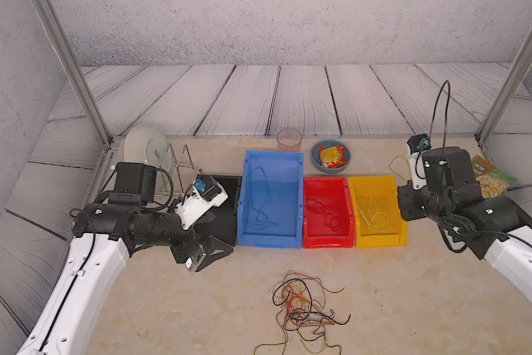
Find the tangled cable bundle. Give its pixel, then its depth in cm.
(299, 298), 88.2 cm
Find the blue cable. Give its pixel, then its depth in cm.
(267, 184), 110.9 cm
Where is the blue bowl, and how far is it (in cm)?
(324, 144), 116.8 cm
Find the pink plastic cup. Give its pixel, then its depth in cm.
(291, 140), 115.3 cm
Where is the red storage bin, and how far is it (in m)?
(327, 225), 1.031 m
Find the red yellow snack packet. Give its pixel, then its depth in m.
(334, 157), 1.136 m
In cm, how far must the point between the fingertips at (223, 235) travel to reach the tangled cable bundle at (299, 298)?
25.6
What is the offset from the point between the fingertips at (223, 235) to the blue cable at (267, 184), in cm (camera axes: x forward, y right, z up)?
35.6, 7.8, 7.9
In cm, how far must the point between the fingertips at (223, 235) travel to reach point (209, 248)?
9.8
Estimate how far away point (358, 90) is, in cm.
113.5
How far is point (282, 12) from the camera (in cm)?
97.1
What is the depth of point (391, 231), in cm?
100.7
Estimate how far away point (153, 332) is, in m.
0.861
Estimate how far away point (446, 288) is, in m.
0.924
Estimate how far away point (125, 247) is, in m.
0.532
